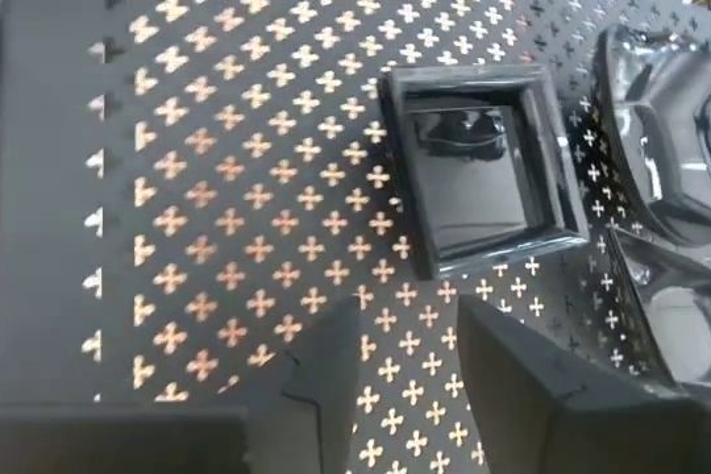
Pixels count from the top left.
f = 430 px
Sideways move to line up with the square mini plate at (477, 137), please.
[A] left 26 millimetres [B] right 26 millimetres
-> [B] right 26 millimetres
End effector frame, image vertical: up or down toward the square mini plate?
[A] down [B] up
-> [B] up
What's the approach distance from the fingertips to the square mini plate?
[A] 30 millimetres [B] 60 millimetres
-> [B] 60 millimetres
